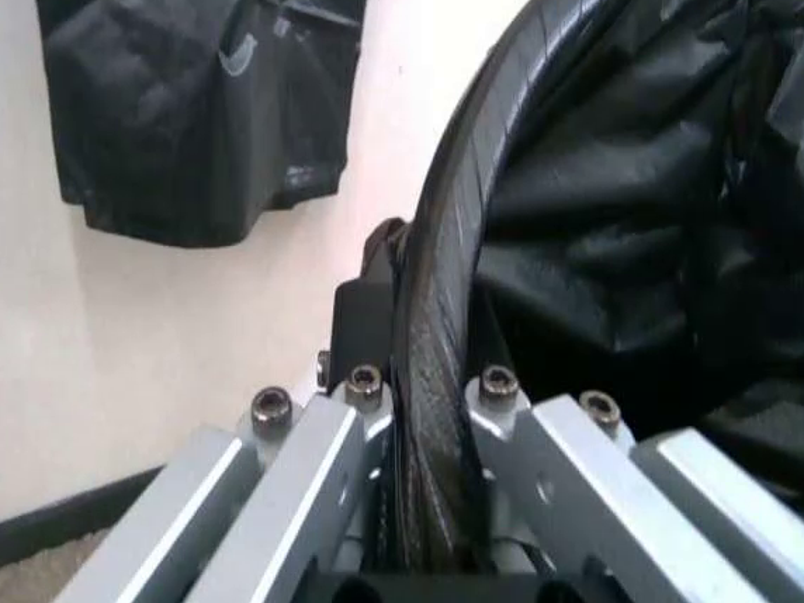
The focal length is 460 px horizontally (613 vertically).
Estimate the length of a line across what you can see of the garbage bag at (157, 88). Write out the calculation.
True size ≈ 25.8 cm
Edges: (49, 88), (350, 88)
Apparent size = 350 − 49 = 301 px
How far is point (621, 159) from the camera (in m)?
0.147
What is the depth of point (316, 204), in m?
0.540
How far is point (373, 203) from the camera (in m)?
0.581
